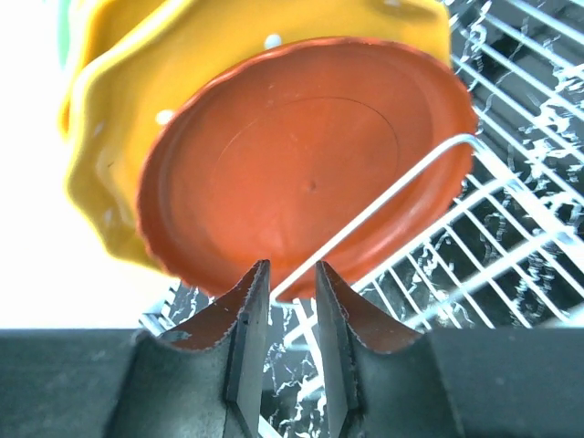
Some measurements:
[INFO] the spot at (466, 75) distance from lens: 40.9 cm
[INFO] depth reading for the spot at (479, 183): 37.4 cm
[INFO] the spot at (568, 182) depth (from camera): 32.6 cm
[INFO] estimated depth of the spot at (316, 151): 17.9 cm
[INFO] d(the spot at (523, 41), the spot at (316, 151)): 34.4 cm
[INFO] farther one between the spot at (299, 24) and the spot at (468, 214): the spot at (468, 214)
